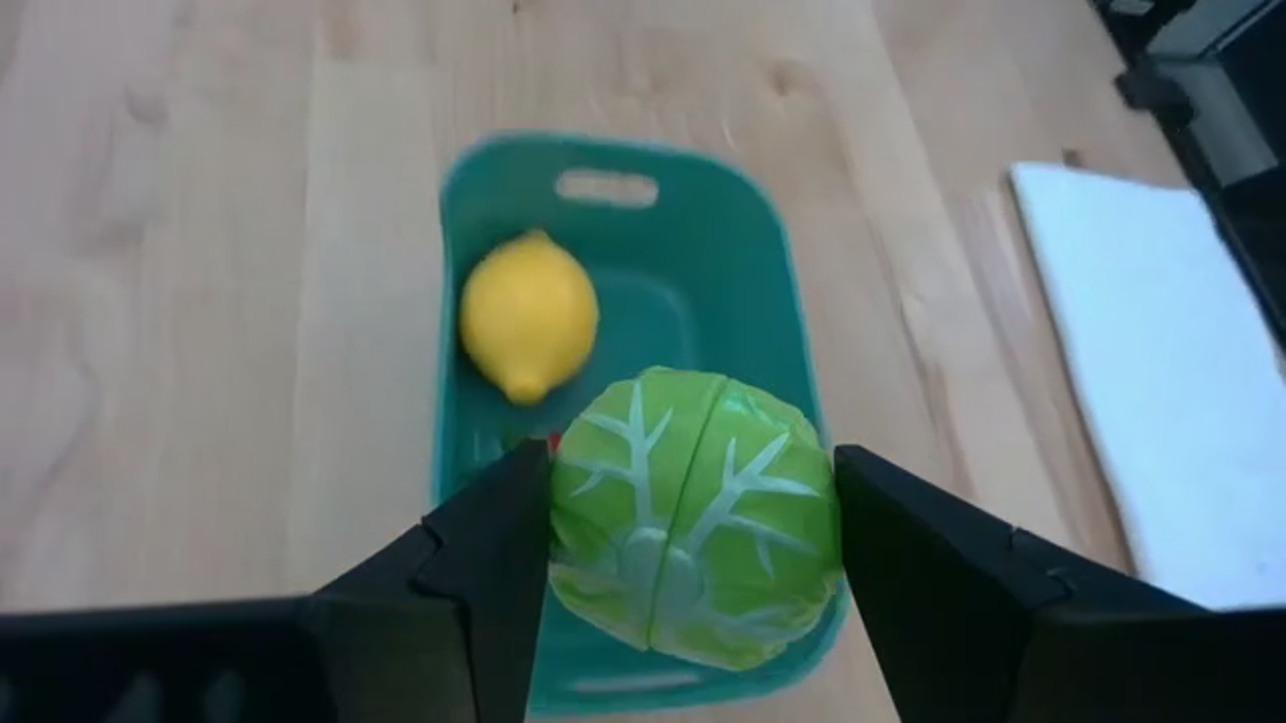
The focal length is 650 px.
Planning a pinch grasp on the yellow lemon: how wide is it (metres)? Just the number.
0.046
